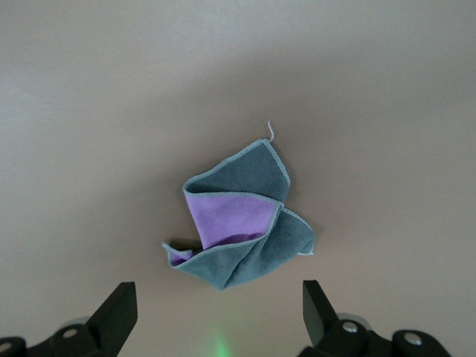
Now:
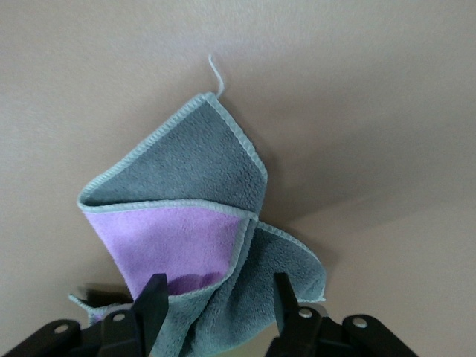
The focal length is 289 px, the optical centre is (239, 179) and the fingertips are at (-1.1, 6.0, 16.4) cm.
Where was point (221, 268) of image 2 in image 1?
[261, 230]
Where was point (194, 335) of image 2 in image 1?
[238, 268]
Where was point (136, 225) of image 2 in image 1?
[213, 204]
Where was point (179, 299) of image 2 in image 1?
[236, 245]
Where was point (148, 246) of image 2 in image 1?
[217, 217]
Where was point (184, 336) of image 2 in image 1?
[234, 268]
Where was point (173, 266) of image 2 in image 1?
[229, 229]
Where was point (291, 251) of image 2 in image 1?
[298, 224]
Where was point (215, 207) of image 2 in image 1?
[260, 197]
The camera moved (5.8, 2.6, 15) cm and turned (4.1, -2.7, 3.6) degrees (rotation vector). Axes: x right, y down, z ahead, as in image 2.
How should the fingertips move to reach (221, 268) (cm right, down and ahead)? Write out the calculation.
Same point in image 1: (261, 230)
Lens distortion: small
With the camera's turn undone = (261, 230) rotated by (-4.1, 2.7, -3.6) degrees = (279, 250)
Shift in x = 279 - 221 = 58 px
Pixels from centre = 279 - 239 = 40 px
Depth = (focal length × move right - pixels from centre × move ahead) / shift = (289 × 5.8 - 40 × 15) / 58 = (1676.2 - 600) / 58 = 1076.2 / 58 = 18.6 cm
Right of the camera = (x - centre x) × depth / focal length = (221 - 239) × 18.6 / 289 = -1.2 cm
Down from the camera = (y - centre y) × depth / focal length = (268 - 179) × 18.6 / 289 = 5.7 cm
Offset = (right, down, depth) - fingertips = (-1.2, 5.7, 18.6) - (-1.1, 6.0, 16.4) = (-0.1, -0.3, 2.2) cm
Between the fingers? no
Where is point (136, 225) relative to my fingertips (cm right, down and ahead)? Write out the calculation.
Same point in image 1: (213, 204)
Lens distortion: small
With the camera's turn undone = (213, 204) rotated by (-4.1, 2.7, -3.6) degrees = (229, 226)
Shift in x = 229 - 136 = 93 px
Pixels from centre = 229 - 239 = -10 px
Depth = (focal length × move right - pixels from centre × move ahead) / shift = (289 × 5.8 - (-10) × 15) / 93 = (1676.2 - (-150)) / 93 = 1826.2 / 93 = 19.6 cm
Right of the camera = (x - centre x) × depth / focal length = (136 - 239) × 19.6 / 289 = -7.0 cm
Down from the camera = (y - centre y) × depth / focal length = (225 - 179) × 19.6 / 289 = 3.1 cm
Offset = (right, down, depth) - fingertips = (-7.0, 3.1, 19.6) - (-1.1, 6.0, 16.4) = (-5.9, -2.9, 3.2) cm
Between the fingers? no
